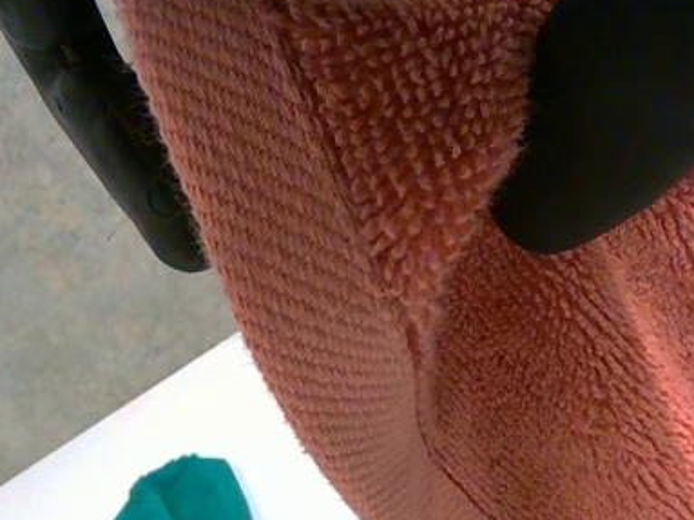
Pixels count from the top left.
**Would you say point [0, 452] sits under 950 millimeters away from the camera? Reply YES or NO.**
YES

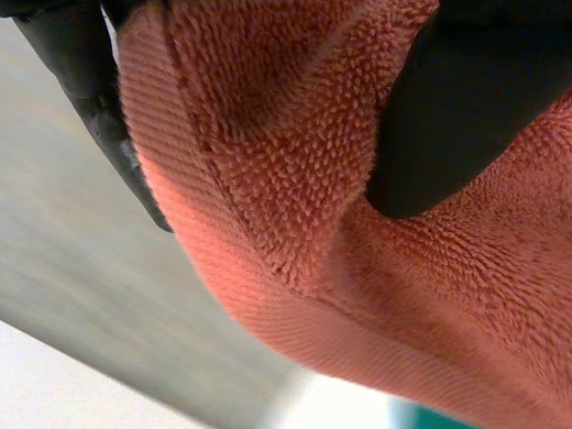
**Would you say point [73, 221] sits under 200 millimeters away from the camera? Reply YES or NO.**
NO

